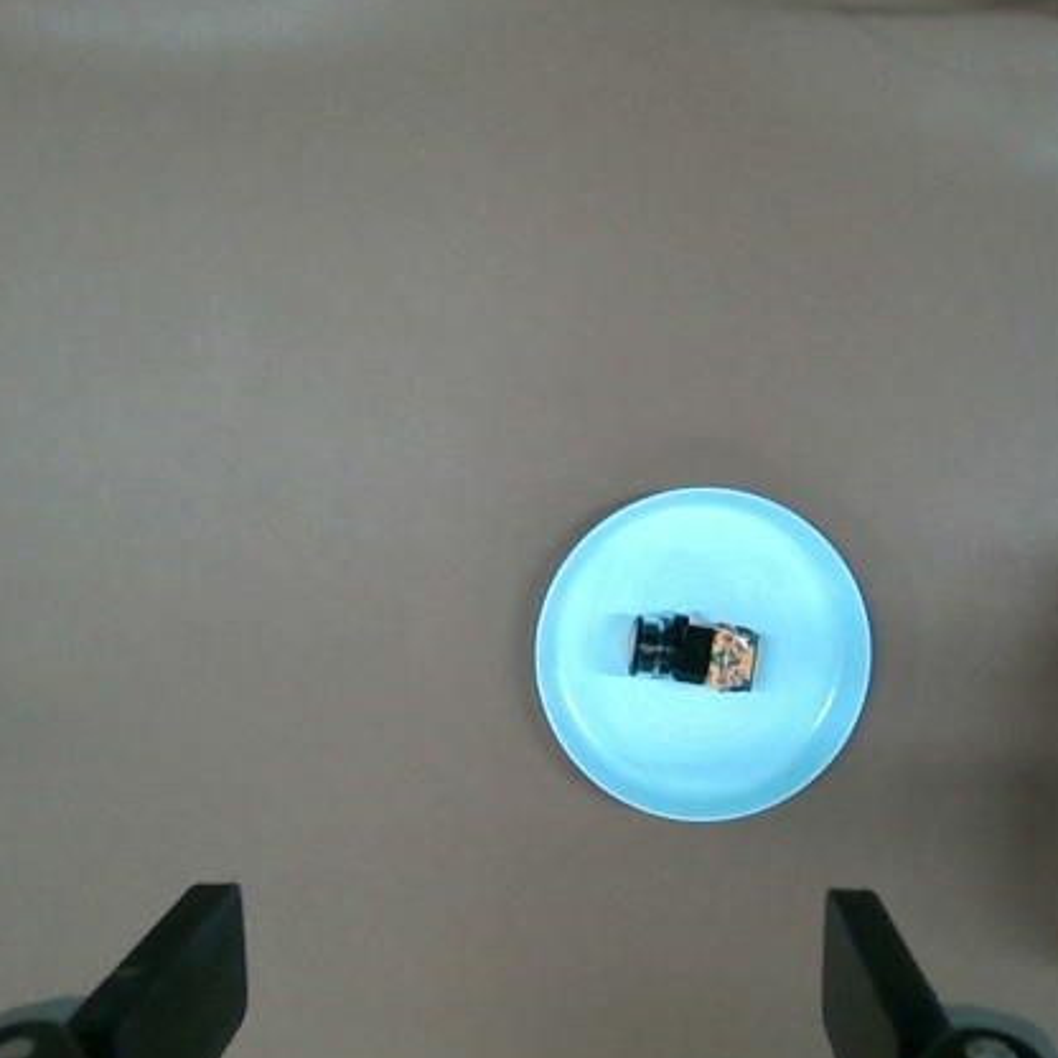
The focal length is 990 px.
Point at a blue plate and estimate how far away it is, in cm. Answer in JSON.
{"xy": [726, 558], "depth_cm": 55.9}
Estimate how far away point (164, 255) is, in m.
0.554
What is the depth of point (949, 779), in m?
0.570
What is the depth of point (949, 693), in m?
0.569
